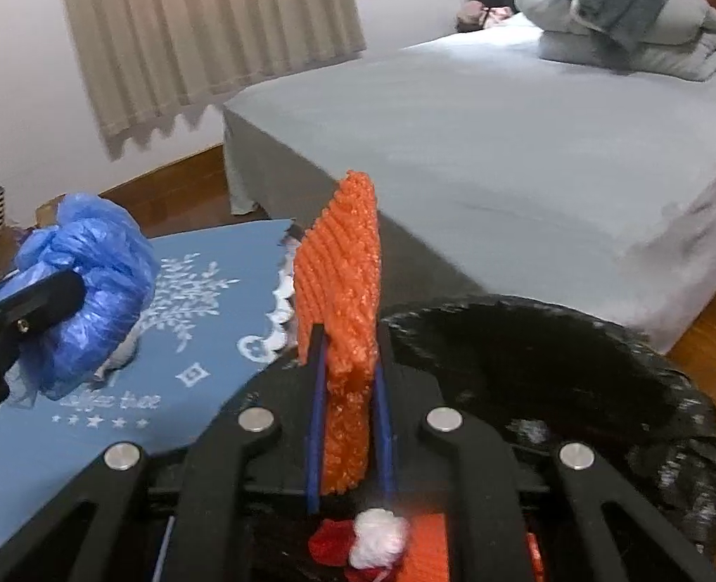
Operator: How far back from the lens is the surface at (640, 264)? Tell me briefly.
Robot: Somewhere near 0.5 m.
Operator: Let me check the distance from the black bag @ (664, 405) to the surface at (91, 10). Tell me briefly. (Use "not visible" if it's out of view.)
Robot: Best guess: 2.4 m.
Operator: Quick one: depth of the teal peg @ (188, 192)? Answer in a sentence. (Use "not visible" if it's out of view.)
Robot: not visible
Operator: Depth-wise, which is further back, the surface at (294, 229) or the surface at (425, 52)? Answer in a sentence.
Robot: The surface at (425, 52) lies farther out.
